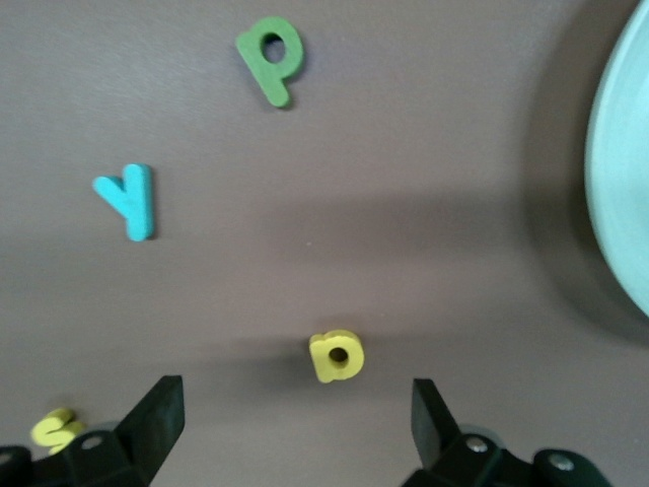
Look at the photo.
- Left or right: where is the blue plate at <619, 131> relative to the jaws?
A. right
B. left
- A
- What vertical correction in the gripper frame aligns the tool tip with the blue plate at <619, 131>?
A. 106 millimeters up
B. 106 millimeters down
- A
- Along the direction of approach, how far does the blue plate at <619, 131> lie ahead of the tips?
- 7 millimeters
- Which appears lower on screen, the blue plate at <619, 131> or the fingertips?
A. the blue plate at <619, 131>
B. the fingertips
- B
